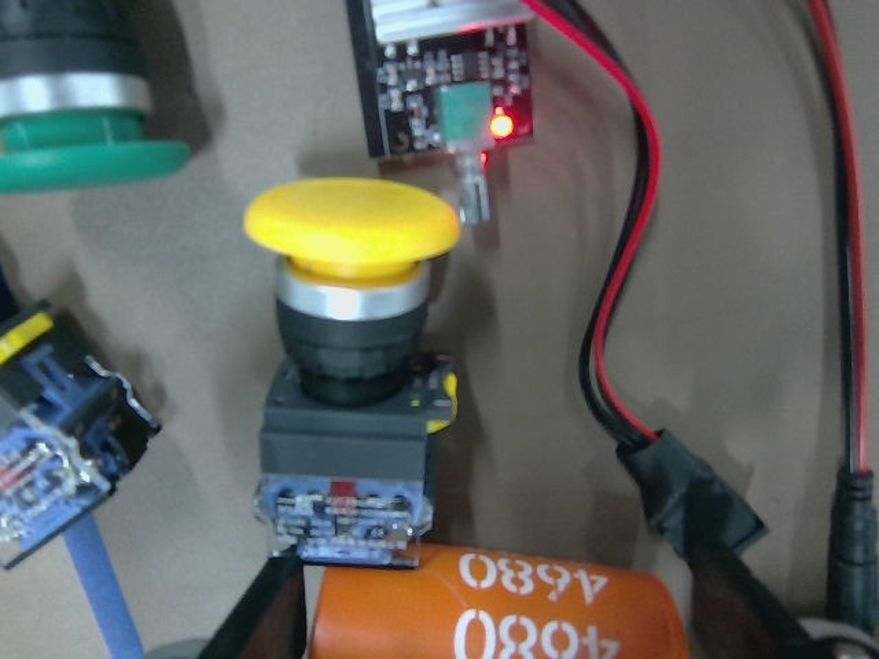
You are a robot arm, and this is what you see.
sideways offset of the small circuit board @ (445,77) from fingertips: 1.2 cm to the left
the green button @ (67,131) position wrt fingertips: 7.7 cm to the left, then 9.7 cm up, then 4.1 cm back
fingertip offset to the yellow button @ (349,235): 2.7 cm to the left, then 7.9 cm up, then 4.8 cm back
Up or down in image to aim the gripper at the small circuit board @ (445,77): Up
